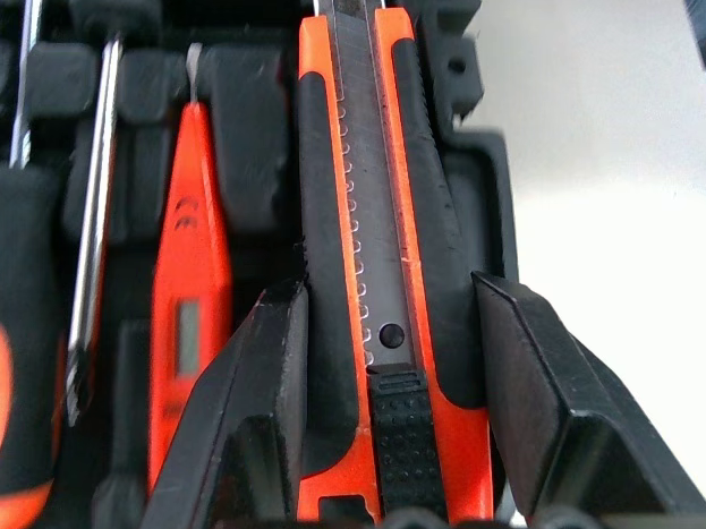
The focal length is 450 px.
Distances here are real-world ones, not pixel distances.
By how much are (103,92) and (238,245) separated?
1.99 inches

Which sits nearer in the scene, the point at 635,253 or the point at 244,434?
the point at 244,434

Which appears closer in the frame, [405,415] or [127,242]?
[405,415]

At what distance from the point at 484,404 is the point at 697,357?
0.314 ft

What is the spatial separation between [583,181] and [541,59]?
0.045 meters

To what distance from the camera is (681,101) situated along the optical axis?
15.7 centimetres

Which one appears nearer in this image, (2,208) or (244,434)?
(244,434)

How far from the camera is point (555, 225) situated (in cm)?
13.6

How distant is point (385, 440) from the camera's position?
7.7cm

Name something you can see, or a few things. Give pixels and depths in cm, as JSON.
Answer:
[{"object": "orange-and-black utility knife", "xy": [369, 275], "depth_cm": 9.0}, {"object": "slim orange tester screwdriver", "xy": [189, 333], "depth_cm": 9.9}]

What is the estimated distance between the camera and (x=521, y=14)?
0.507 ft

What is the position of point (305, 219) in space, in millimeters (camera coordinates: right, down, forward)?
(-10, -9, 92)

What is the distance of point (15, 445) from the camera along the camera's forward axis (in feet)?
0.294

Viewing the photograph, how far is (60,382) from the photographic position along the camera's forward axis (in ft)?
0.324

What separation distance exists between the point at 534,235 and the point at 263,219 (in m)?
0.081

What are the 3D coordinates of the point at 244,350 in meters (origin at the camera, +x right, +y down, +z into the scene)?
(-0.016, 0.013, 0.067)

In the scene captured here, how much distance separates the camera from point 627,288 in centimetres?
13.5

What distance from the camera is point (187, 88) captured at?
0.380 ft
